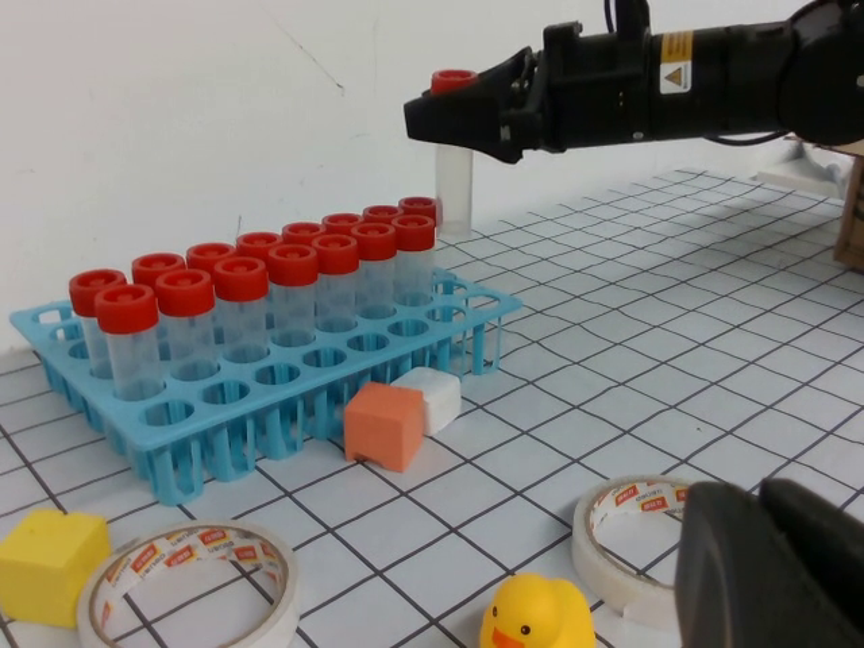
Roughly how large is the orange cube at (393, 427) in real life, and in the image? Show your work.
Real span ≈ 4.9 cm
Opposite edges: (344, 419), (423, 433)
Span in the image = √((423 − 344)² + (433 − 419)²) = 80 px
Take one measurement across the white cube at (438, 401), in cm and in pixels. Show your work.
Real span ≈ 4.1 cm
Opposite edges: (417, 367), (451, 421)
Span in the image = √((451 − 417)² + (421 − 367)²) = 64 px
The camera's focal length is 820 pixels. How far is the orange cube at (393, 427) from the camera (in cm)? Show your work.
Depth = focal length × real span / span in the image = 820 × 4.9 / 80 = 50.2 cm
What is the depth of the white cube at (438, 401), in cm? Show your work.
Depth = focal length × real span / span in the image = 820 × 4.1 / 64 = 52.5 cm
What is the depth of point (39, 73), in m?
0.567
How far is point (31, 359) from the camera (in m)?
0.601
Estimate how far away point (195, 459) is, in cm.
44.4
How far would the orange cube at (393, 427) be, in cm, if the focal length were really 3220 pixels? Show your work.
Depth = focal length × real span / span in the image = 3220 × 4.9 / 80 = 197.2 cm
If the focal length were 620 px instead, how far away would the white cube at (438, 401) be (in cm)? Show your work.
Depth = focal length × real span / span in the image = 620 × 4.1 / 64 = 39.7 cm
